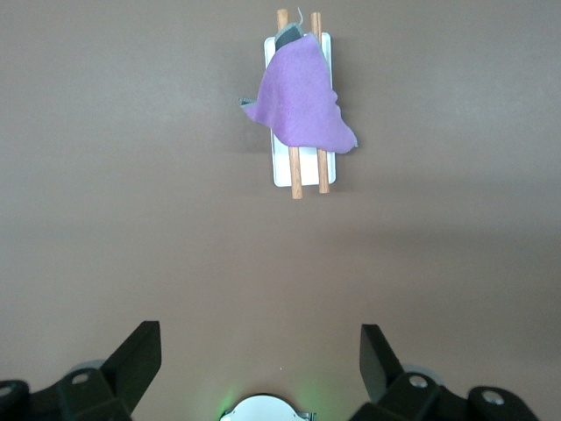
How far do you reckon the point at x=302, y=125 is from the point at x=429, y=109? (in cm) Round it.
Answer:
25
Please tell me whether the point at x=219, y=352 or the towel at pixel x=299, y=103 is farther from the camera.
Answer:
point at x=219, y=352
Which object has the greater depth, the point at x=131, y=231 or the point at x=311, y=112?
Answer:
point at x=131, y=231
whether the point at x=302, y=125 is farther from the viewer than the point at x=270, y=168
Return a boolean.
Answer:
False
